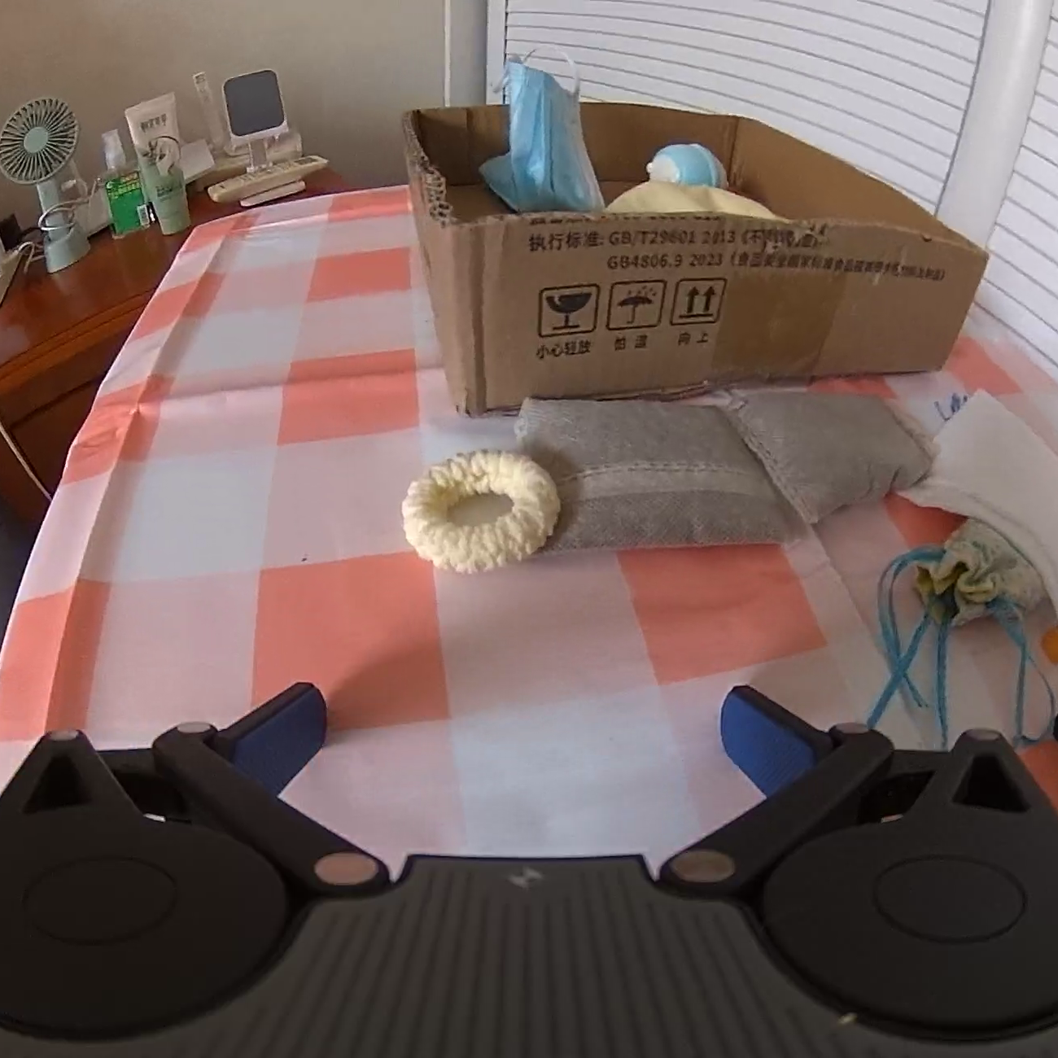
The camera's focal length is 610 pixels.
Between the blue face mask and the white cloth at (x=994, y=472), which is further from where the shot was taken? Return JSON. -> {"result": "blue face mask"}
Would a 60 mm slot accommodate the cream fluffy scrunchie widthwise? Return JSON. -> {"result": true}
